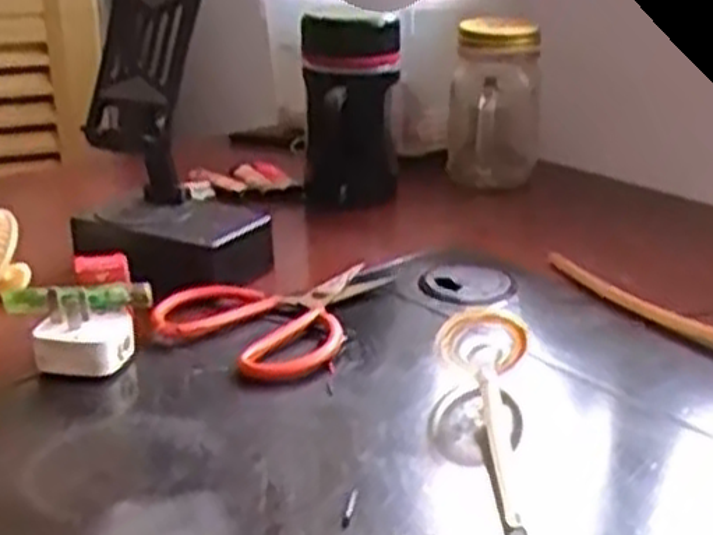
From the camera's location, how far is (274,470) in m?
0.450

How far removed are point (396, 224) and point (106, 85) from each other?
0.266 meters

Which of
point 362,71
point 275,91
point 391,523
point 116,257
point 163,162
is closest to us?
point 391,523

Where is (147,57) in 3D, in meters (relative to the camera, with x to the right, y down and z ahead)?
(-0.131, -0.131, 0.628)

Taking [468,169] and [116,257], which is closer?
[116,257]

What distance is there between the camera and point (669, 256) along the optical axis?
84.8cm

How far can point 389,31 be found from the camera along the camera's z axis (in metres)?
0.730

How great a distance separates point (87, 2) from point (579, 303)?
632 millimetres

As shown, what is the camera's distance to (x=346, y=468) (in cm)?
45.0

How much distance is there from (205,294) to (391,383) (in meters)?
0.142

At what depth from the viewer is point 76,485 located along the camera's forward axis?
0.445m

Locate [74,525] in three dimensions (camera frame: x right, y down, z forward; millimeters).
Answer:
(-115, 106, 412)

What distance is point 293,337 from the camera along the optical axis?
1.851 ft

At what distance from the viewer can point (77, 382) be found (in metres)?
0.529

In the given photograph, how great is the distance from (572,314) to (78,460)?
29.6cm

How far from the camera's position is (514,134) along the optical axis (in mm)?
794

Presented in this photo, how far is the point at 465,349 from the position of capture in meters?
0.501

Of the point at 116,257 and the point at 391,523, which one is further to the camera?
the point at 116,257

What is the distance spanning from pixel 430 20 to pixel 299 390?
0.398 m

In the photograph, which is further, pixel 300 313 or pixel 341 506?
pixel 300 313

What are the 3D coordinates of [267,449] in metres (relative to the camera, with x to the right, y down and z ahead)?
(-0.042, 0.085, 0.468)

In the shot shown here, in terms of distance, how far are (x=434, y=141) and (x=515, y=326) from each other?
15.20 inches

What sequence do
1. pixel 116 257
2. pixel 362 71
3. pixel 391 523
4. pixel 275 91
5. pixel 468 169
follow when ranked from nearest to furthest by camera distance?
pixel 391 523 < pixel 116 257 < pixel 362 71 < pixel 468 169 < pixel 275 91
